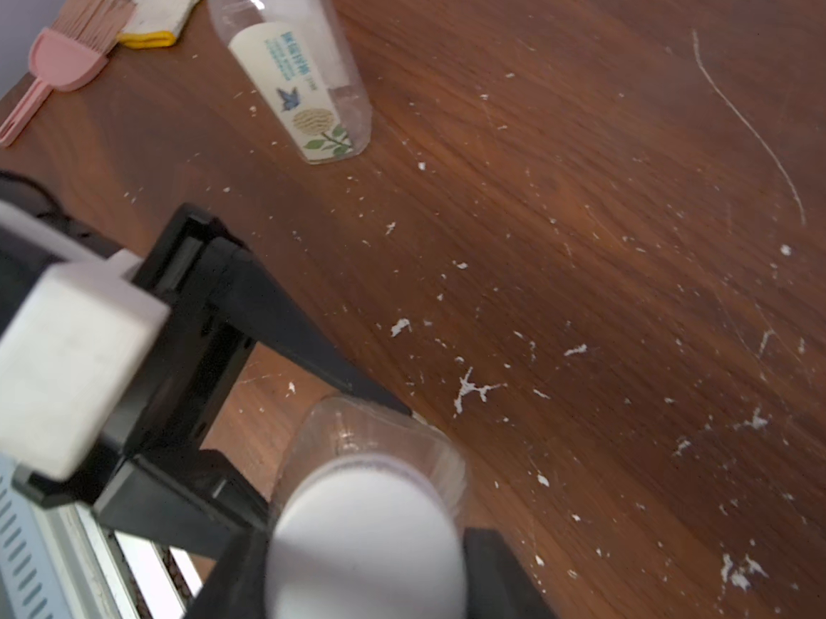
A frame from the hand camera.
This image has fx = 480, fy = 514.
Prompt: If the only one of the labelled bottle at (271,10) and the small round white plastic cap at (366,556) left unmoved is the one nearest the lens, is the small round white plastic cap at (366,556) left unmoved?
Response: yes

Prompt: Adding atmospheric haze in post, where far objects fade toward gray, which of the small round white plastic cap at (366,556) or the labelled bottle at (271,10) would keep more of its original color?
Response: the small round white plastic cap

